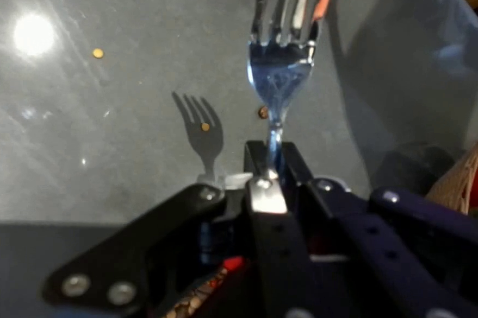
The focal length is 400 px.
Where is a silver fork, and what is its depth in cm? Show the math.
Position in the image: (279, 64)
Opposite edges: (249, 41), (313, 57)
Apparent span = √((313 - 249)² + (57 - 41)²) = 66 px
Real span ≈ 2.5 cm
Distance = focal length · real span / apparent span = 400 · 2.5 / 66 = 15.2 cm
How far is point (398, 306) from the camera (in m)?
0.07
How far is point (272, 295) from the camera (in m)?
0.07
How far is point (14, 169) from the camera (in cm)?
19.9
